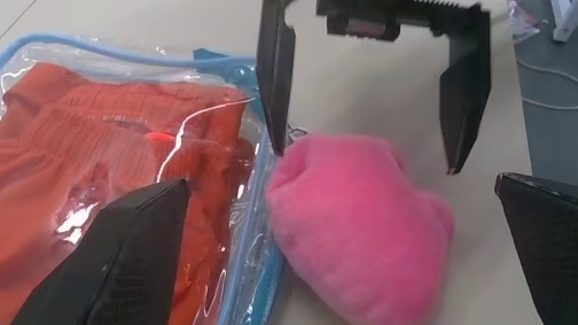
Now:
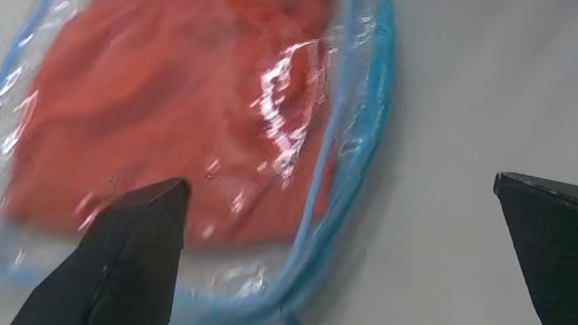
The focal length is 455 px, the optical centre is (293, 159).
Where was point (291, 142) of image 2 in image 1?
hidden
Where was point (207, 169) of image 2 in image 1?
hidden
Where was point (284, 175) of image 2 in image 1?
hidden
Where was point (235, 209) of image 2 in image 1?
hidden
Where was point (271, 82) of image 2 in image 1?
hidden
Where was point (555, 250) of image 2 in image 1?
on the gripper
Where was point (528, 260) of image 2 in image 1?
on the gripper
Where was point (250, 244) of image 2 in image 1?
out of view
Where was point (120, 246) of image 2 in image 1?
on the gripper
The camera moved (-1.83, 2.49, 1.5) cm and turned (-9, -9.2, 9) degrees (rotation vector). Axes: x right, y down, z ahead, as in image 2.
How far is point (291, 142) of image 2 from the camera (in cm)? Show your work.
Same point in image 1: hidden, so can't triangulate
Depth ≈ 20.7 cm
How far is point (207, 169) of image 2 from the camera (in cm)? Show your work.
Same point in image 1: hidden, so can't triangulate
Depth ≈ 21.4 cm
